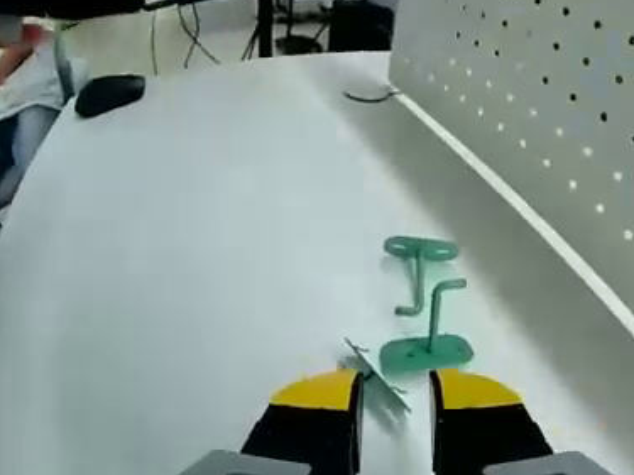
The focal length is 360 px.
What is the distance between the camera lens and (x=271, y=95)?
379 mm

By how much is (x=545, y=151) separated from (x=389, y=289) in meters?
0.14

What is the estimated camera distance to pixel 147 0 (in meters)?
0.44

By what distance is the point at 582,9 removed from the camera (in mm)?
134

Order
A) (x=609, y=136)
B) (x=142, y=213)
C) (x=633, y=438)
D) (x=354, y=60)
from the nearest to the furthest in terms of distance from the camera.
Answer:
(x=633, y=438)
(x=609, y=136)
(x=142, y=213)
(x=354, y=60)

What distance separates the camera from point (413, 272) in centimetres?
20.3

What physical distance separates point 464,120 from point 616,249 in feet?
0.56

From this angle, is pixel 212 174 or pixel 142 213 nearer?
pixel 142 213

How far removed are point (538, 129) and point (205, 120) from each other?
300 millimetres

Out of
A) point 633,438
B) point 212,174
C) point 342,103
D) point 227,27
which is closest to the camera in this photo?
point 633,438

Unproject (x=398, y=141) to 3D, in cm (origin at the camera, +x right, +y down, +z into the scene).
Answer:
(7.2, -8.7, 30.8)

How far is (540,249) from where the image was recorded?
21.1 cm

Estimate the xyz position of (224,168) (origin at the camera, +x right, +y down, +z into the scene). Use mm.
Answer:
(-76, -53, 276)

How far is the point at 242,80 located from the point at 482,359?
0.40m

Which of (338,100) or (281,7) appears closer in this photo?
(338,100)

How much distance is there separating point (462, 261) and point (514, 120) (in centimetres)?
11.4

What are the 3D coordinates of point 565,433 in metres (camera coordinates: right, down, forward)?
(0.112, 0.101, 0.124)

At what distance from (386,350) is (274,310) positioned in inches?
2.41

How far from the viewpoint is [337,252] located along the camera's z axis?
21.5 cm

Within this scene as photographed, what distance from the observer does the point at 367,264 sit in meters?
0.21

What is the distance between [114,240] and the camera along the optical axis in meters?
0.22

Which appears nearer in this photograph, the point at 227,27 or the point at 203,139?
the point at 203,139

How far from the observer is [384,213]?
23.9 cm
